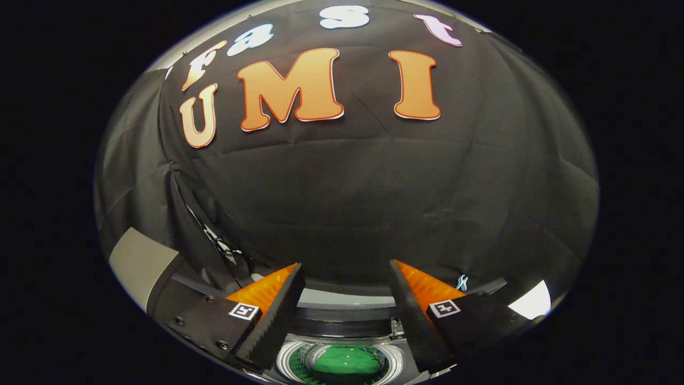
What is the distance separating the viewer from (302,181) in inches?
23.88

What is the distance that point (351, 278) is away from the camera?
33.69 inches

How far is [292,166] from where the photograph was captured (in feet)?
1.902

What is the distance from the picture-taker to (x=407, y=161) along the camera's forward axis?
0.524m

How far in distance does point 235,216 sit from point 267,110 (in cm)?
61.5

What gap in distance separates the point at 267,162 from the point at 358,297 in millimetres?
850

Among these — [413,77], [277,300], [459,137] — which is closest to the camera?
[277,300]

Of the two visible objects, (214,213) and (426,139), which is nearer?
(426,139)

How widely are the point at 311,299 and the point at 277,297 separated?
0.931m

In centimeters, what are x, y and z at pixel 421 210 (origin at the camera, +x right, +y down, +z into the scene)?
(27.6, 4.7, 60.5)

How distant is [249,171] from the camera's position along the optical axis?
61.1 cm

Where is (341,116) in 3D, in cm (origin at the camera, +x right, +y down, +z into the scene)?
(-1.4, -28.7, 47.5)

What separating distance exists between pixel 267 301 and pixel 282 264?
0.999 metres

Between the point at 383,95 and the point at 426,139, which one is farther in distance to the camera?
the point at 426,139

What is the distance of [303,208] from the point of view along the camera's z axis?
0.667 m

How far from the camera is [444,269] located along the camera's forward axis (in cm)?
75.4

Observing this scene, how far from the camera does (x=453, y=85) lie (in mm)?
368
